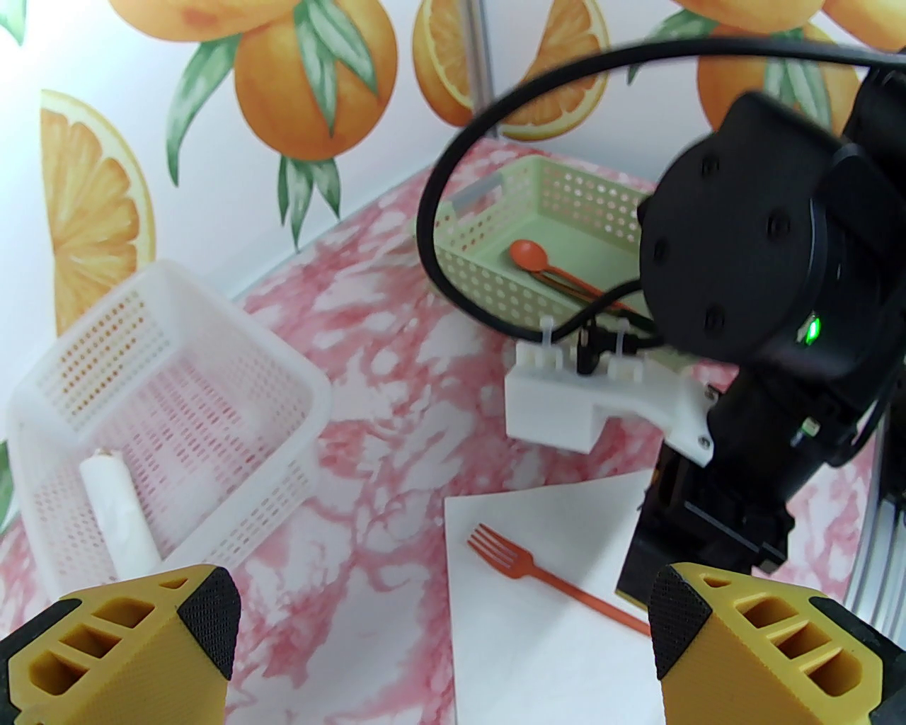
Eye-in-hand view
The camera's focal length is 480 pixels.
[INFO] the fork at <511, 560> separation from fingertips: 23.9 centimetres
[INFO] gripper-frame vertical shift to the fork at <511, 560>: down by 17.7 centimetres
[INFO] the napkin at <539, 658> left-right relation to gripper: right
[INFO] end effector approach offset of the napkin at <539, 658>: 8.1 centimetres
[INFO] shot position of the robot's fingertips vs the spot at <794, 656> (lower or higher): higher
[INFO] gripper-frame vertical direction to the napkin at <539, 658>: down
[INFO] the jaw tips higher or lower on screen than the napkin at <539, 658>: higher
